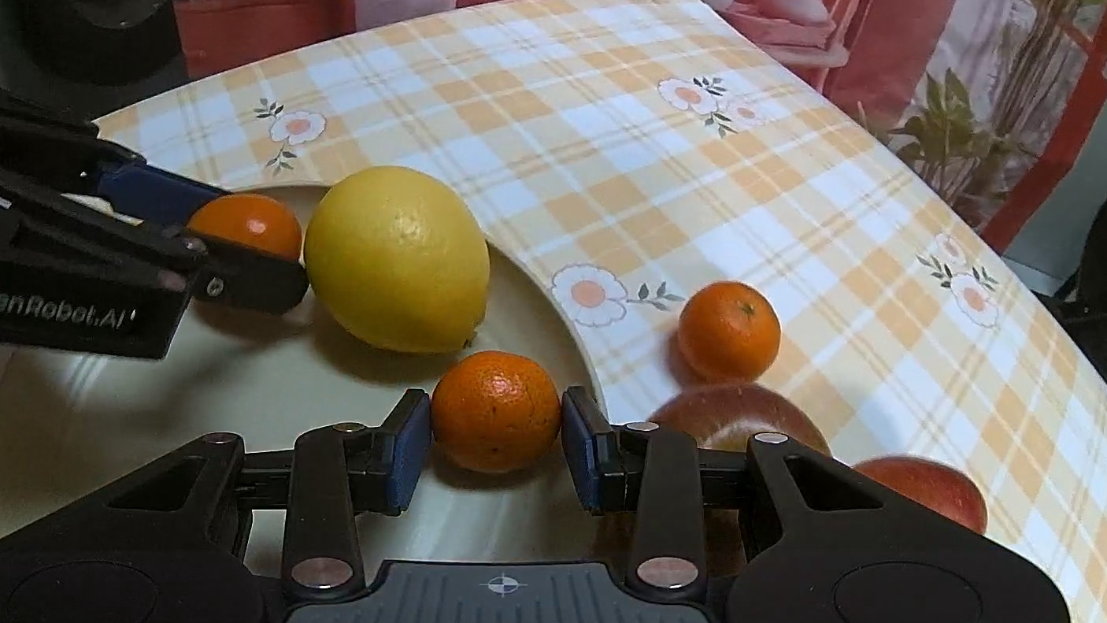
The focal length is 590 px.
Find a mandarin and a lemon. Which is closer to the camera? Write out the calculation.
Mandarin: at (494, 407), depth ≈ 13.3 cm
Lemon: at (394, 243), depth ≈ 16.6 cm
Comparison: 13.3 < 16.6
Answer: mandarin
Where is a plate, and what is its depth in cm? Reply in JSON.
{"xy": [65, 425], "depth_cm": 15.5}
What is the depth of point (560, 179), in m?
0.270
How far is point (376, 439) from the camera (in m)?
0.103
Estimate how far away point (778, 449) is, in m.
0.084
